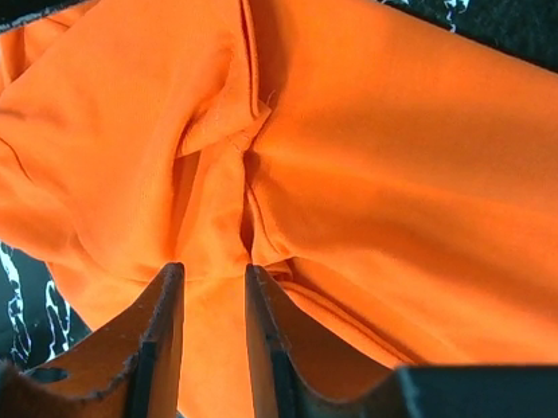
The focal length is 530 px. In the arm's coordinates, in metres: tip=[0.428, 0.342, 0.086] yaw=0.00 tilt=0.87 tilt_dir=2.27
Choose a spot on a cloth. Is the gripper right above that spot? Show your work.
Cloth: at (436, 192)
Going straight down, the gripper lands at: (307, 227)
Error right in the image ≈ 0.042 m
Error up in the image ≈ 0.017 m
Image right, in the arm's axes = (cos(yaw), sin(yaw)) = (cos(0.00), sin(0.00)) = (1.000, 0.000)
Image up, in the arm's axes = (-sin(yaw), cos(yaw)) = (0.000, 1.000)
Move = error right × image right + error up × image up = 0.042 × (1.000, 0.000) + 0.017 × (0.000, 1.000) = (0.042, 0.017) m
New position = tip + move = (0.428, 0.342) + (0.042, 0.017) = (0.470, 0.359) m
Length of the move = √(0.042² + 0.017²) = 0.045 m
Lined up (within 0.02 m)? 0.045 ≥ 0.02, so no
